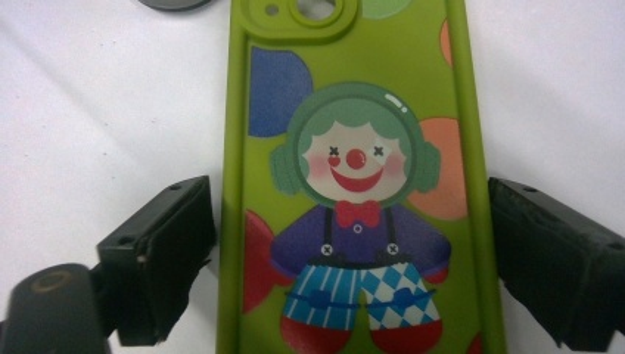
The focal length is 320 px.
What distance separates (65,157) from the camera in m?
0.105

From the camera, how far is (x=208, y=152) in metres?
0.105

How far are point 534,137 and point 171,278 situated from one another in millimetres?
114

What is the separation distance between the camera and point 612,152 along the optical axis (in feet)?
0.338

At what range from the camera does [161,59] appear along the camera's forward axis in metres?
0.112

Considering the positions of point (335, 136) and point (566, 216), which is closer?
point (566, 216)

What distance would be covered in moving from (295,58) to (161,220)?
0.063 m

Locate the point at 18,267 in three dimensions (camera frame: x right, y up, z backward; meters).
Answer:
(-0.091, -0.028, -0.098)

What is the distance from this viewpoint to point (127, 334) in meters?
0.062

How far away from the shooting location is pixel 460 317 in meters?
0.085

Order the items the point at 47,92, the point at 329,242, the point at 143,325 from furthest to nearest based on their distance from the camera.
the point at 47,92
the point at 329,242
the point at 143,325

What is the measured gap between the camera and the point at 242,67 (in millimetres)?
99

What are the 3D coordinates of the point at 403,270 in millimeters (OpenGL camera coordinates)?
(25, -26, -87)

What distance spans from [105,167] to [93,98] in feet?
0.084

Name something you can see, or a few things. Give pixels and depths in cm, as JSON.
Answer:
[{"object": "green phone case", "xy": [354, 148], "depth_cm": 9.4}]

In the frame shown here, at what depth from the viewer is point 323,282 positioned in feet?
0.285

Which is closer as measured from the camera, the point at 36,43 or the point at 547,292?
the point at 547,292

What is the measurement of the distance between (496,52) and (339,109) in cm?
6.2
